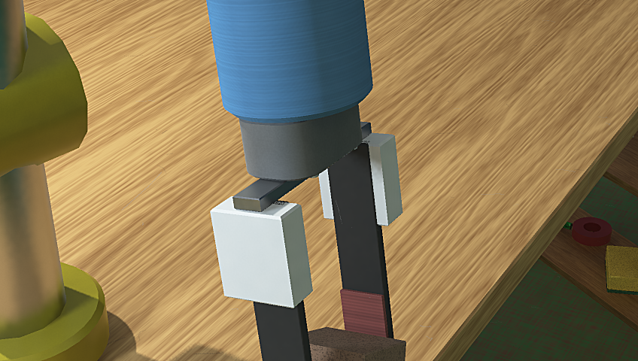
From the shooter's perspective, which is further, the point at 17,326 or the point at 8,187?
the point at 17,326

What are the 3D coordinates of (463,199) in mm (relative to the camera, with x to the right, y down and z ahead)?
(123, 16, 963)

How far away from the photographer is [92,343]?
769mm

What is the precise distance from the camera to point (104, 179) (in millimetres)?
1007

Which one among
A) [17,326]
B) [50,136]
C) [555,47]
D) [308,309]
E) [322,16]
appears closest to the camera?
[322,16]

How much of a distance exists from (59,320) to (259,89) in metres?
0.372

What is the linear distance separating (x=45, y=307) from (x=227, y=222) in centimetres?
33.1

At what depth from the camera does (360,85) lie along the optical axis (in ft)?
1.536

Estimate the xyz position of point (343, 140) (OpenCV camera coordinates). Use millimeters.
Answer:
(11, -17, 489)

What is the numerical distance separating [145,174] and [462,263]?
30.6cm

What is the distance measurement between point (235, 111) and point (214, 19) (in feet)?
0.128

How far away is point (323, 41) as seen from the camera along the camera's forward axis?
1.476 ft

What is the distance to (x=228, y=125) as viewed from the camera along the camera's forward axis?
109.2 centimetres

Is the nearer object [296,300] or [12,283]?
[296,300]

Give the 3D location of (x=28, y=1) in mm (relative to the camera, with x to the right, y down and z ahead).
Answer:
(-359, -221, 1396)

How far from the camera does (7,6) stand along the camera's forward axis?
2.138ft

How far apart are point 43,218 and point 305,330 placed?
30.4 centimetres

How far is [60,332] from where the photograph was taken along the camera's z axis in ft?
2.483

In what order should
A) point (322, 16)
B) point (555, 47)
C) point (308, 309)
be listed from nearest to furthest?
point (322, 16), point (308, 309), point (555, 47)

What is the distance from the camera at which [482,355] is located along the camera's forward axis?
181.8 cm

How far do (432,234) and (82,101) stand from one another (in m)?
0.332

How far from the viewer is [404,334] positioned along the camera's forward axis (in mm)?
804
